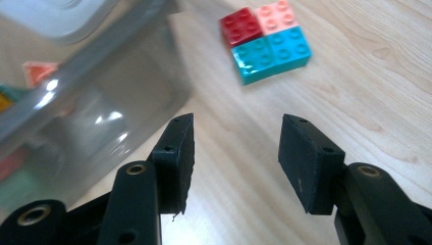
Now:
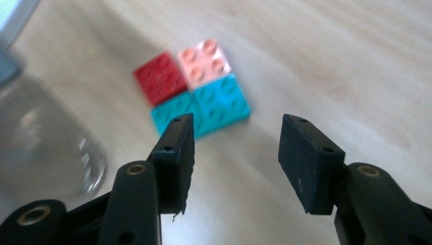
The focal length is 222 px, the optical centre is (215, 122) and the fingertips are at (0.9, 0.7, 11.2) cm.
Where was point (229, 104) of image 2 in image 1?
[294, 48]
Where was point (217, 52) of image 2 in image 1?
[288, 10]
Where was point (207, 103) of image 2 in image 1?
[277, 45]
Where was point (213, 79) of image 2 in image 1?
[283, 28]
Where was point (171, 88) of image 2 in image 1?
[249, 33]
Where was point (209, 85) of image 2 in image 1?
[280, 32]
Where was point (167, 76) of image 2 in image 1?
[246, 24]
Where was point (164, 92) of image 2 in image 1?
[243, 36]
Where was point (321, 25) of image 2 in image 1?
[372, 1]
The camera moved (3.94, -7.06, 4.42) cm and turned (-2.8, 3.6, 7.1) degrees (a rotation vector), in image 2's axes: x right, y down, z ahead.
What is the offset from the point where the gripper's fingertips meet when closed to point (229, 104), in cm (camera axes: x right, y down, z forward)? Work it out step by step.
Match in image 1: (294, 48)
Lens distortion: small
Corrected for the turn = (294, 48) rotated by (2.8, -3.6, -7.1) degrees = (270, 29)
Parallax in y = 29 - 104 = -75 px
Pixels from centre = 29 - 122 = -93 px
Depth = (focal length × move down - pixels from centre × move ahead) / parallax = (222 × (-7.06) - (-93) × 4.42) / (-75) = (-1567.32 - (-411.06)) / (-75) = -1156.26 / (-75) = 15.4 cm
Right of the camera = (x - centre x) × depth / focal length = (229 - 215) × 15.4 / 222 = 1.0 cm
Down from the camera = (y - centre y) × depth / focal length = (104 - 122) × 15.4 / 222 = -1.2 cm
From the fingertips = (right, down, depth) - fingertips = (1.0, -1.2, 15.4) - (0.9, 0.7, 11.2) = (0.1, -1.9, 4.2) cm
Between the fingers? no
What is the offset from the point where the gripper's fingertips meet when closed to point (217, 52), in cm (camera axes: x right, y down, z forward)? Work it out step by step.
Match in image 1: (288, 10)
Lens distortion: small
Corrected for the turn = (288, 10) rotated by (2.8, -3.6, -7.1) degrees = (260, -9)
Parallax in y = -9 - 52 = -61 px
Pixels from centre = -9 - 122 = -131 px
Depth = (focal length × move down - pixels from centre × move ahead) / parallax = (222 × (-7.06) - (-131) × 4.42) / (-61) = (-1567.32 - (-579.02)) / (-61) = -988.3 / (-61) = 16.2 cm
Right of the camera = (x - centre x) × depth / focal length = (217 - 215) × 16.2 / 222 = 0.1 cm
Down from the camera = (y - centre y) × depth / focal length = (52 - 122) × 16.2 / 222 = -5.1 cm
From the fingertips = (right, down, depth) - fingertips = (0.1, -5.1, 16.2) - (0.9, 0.7, 11.2) = (-0.8, -5.8, 5.0) cm
Between the fingers? no
